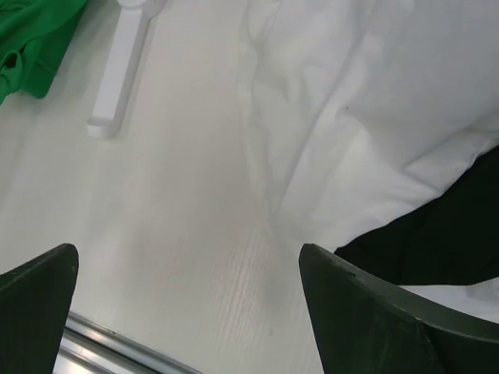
### Please find the distance between the cloth at pixel column 371, row 68 and the gripper's fingertips.
a: 95 millimeters
b: 202 millimeters
b: 202 millimeters

